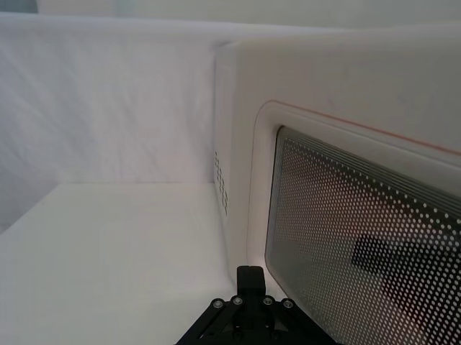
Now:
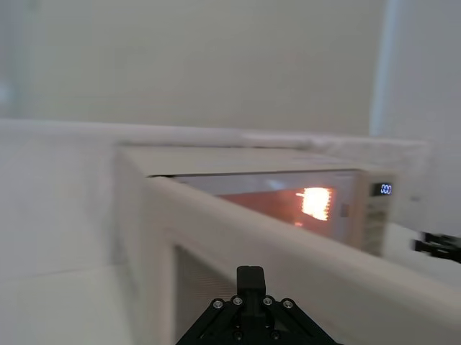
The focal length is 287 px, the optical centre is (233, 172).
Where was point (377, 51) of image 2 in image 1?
out of view
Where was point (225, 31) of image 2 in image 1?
out of view
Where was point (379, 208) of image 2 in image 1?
out of view
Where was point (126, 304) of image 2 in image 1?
[219, 219]
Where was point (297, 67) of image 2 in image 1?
out of view
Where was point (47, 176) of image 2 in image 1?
[148, 81]
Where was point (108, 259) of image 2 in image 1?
[205, 176]
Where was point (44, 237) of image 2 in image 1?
[147, 146]
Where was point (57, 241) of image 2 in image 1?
[158, 151]
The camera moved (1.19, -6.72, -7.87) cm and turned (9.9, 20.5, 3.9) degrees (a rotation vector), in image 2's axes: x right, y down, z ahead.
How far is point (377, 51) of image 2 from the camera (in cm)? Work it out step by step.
Match in image 1: out of view, so can't triangulate
Depth by eye ~ 101.1 cm
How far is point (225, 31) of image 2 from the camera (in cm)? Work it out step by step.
Match in image 1: out of view, so can't triangulate
Depth by eye ~ 71.9 cm
